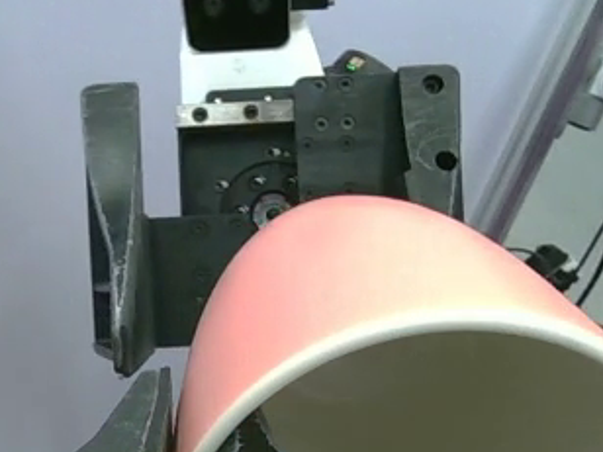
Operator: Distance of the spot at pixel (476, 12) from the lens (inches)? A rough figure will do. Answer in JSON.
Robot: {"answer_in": 30}
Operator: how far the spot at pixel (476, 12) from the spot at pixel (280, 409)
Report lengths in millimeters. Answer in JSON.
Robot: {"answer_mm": 647}
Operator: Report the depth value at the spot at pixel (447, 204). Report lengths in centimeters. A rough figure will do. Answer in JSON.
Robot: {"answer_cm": 26}
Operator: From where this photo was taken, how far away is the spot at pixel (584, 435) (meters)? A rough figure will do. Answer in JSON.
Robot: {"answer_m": 0.14}
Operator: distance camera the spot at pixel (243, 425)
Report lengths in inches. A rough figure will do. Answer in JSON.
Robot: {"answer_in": 4}
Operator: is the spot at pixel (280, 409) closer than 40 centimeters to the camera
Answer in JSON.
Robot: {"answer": true}
